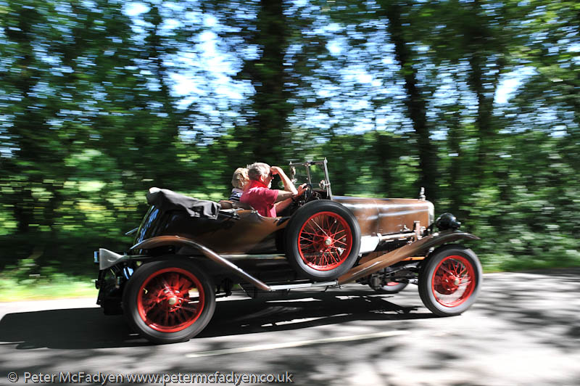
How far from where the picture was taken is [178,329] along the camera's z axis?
3947mm

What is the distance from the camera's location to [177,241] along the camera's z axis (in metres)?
4.01

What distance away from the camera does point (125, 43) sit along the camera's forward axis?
21.9 ft

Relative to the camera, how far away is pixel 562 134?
843cm

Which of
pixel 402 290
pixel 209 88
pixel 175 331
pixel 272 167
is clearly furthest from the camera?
pixel 209 88

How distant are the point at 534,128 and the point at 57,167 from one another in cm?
842

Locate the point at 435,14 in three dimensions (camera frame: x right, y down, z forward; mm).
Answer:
(2594, -3189, 7758)

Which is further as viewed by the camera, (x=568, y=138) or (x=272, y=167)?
(x=568, y=138)

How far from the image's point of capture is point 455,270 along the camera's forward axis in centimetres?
473

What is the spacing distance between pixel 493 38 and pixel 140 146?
6.49 metres

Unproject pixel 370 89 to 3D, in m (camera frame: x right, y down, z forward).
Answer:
(1.50, -1.91, 8.05)

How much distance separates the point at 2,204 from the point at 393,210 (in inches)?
222

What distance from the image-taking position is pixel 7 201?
6.47 metres

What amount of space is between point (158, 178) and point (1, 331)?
129 inches

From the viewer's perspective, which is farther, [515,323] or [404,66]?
[404,66]

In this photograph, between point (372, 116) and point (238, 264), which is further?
point (372, 116)

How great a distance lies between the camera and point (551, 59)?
8094 millimetres

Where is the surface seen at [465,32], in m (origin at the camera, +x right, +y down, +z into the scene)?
(3.19, -2.91, 7.88)

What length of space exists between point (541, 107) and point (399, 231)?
16.6ft

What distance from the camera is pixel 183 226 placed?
419cm

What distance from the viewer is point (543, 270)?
7312 millimetres

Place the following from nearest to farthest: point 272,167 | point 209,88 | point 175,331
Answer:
point 175,331, point 272,167, point 209,88

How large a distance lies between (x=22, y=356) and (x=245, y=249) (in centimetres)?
207
